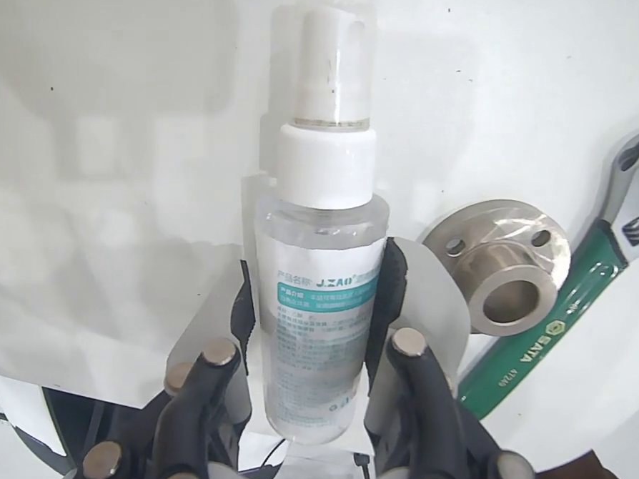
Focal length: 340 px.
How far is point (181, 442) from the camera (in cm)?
6.6
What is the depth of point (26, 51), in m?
0.099
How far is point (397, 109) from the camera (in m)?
0.105
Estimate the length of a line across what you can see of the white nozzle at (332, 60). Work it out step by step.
Physical size: about 1.7 cm
Endpoints: (299, 58), (372, 63)
Size in pixels = sqrt((372 - 299)^2 + (63 - 58)^2) = 73 px
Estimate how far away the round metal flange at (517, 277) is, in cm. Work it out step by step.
Physical size: about 4.7 cm
Endpoints: (474, 204), (541, 319)
Size in pixels = sqrt((541 - 474)^2 + (319 - 204)^2) = 133 px
Distance from the camera = focal length * physical size / size in pixels = 340 * 4.7 / 133 = 12.0 cm
